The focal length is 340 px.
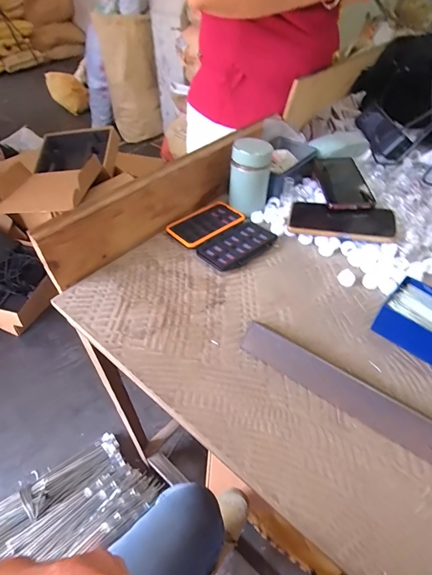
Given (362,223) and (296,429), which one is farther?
(362,223)

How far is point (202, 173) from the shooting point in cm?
59.0

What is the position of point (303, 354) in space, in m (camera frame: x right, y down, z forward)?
(0.100, 0.076, 0.385)

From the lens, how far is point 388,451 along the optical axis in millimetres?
328

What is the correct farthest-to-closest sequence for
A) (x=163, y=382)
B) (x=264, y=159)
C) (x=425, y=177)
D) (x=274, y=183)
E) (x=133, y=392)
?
1. (x=133, y=392)
2. (x=425, y=177)
3. (x=274, y=183)
4. (x=264, y=159)
5. (x=163, y=382)

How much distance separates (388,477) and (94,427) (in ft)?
3.274

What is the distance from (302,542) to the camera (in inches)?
35.31

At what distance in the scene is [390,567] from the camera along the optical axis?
0.268 m

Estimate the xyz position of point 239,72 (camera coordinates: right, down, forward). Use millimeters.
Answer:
(44, -412, 647)

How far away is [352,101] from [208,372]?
0.809 meters

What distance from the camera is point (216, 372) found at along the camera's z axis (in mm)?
389

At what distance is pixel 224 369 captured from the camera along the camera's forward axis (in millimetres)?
392

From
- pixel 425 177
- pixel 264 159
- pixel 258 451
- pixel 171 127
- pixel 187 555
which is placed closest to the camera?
pixel 258 451

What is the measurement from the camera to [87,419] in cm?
112.1

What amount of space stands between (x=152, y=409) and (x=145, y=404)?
36 millimetres

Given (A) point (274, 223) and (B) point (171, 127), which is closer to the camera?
(A) point (274, 223)

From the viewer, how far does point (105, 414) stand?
1126mm

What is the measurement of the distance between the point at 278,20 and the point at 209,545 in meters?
0.849

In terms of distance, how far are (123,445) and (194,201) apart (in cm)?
85.1

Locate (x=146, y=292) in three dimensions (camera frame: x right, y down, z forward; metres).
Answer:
(-0.099, 0.007, 0.480)

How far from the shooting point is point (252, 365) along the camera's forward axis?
0.397m

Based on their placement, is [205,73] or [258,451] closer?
[258,451]

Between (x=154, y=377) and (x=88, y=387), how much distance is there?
0.938m
